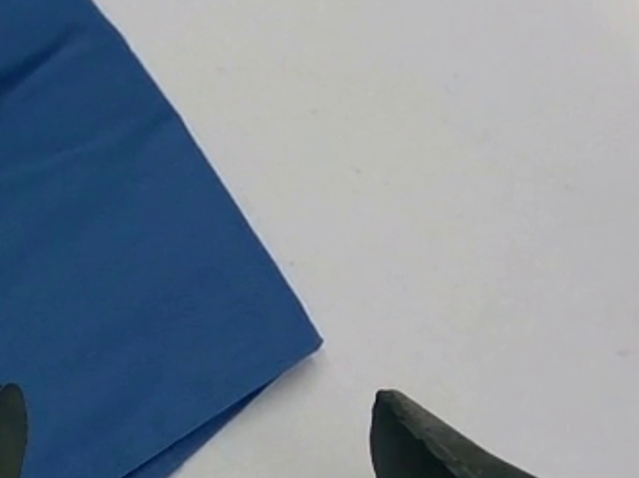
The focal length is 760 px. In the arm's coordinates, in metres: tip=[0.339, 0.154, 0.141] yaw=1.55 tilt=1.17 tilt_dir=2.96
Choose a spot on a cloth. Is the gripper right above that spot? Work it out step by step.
Cloth: pixel (4, 213)
Spot straight below the gripper: (79, 456)
Error right in the image ≈ -0.032 m
Error up in the image ≈ 0.086 m
Image right, in the arm's axes = (cos(yaw), sin(yaw)) = (cos(1.55), sin(1.55)) = (0.021, 1.000)
Image up, in the arm's axes = (-sin(yaw), cos(yaw)) = (-1.000, 0.021)
Move = error right × image right + error up × image up = -0.032 × (0.021, 1.000) + 0.086 × (-1.000, 0.021) = (-0.087, -0.030) m
Target = tip + move = (0.339, 0.154) + (-0.087, -0.030) = (0.252, 0.124) m
Length of the move = √((-0.087)² + (-0.030)²) = 0.092 m
Lined up (within 0.02 m)? 0.092 ≥ 0.02, so no
